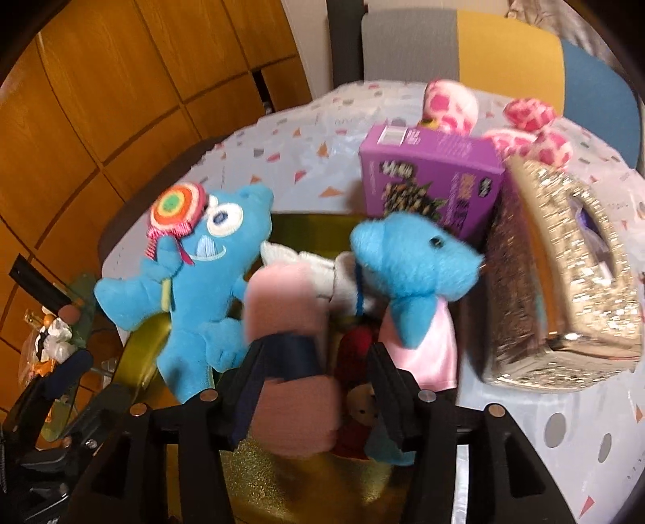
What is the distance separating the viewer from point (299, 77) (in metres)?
1.033

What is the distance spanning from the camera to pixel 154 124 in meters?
0.622

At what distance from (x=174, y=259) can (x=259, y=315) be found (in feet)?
0.280

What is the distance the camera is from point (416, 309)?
0.392ft

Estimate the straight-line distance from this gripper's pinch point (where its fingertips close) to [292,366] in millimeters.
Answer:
26

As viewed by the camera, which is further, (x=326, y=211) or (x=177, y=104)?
(x=177, y=104)

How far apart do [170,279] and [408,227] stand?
177 millimetres

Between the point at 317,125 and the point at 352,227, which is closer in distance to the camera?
the point at 352,227

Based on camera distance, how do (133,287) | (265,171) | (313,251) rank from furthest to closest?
1. (265,171)
2. (313,251)
3. (133,287)

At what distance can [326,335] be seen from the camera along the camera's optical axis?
17.6 cm

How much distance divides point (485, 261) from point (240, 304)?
222 mm

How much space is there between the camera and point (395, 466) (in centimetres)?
13.4

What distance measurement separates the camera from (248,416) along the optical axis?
0.079 metres

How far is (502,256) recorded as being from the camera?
148 mm

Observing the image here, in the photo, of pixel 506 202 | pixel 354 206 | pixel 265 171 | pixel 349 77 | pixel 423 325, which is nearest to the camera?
pixel 423 325

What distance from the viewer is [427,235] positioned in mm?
128

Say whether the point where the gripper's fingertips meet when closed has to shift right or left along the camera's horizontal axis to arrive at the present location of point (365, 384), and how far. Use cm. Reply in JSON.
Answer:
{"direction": "right", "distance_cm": 2.9}

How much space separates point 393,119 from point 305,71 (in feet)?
3.598

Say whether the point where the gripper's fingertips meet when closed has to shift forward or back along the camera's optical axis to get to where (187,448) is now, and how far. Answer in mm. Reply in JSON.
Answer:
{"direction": "back", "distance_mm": 79}

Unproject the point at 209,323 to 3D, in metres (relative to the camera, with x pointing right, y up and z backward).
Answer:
(-0.085, -0.033, -0.181)

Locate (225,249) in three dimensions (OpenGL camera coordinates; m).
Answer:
(-0.075, 0.026, -0.192)

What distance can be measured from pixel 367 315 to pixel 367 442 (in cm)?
9.6

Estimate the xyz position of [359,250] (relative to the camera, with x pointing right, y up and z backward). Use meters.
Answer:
(0.023, 0.017, -0.131)

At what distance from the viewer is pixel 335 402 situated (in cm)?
13.6

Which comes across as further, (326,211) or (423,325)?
(326,211)

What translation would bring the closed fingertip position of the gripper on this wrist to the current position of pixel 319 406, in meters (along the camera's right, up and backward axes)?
(0.000, -0.036, -0.002)

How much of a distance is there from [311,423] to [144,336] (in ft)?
0.665
